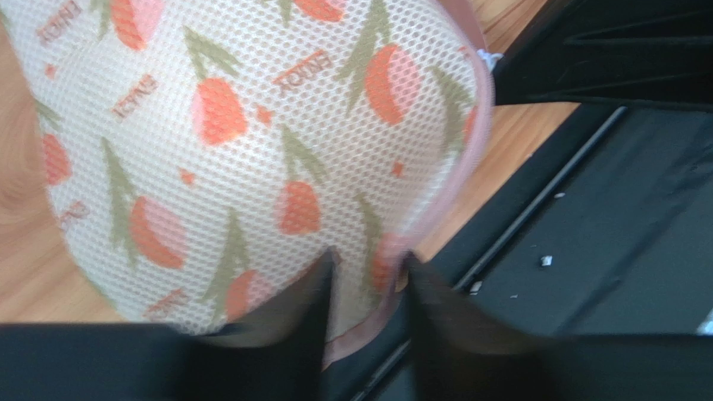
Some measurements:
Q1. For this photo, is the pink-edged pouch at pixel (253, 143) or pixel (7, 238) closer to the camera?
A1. The pink-edged pouch at pixel (253, 143).

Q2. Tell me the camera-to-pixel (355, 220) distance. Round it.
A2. 15 cm.

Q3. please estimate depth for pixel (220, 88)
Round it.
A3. 14 cm.

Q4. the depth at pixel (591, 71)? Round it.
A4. 13 cm.

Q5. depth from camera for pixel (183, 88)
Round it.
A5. 14 cm.

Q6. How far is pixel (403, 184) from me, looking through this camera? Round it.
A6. 15 cm.

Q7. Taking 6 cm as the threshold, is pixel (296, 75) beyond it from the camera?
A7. Yep.

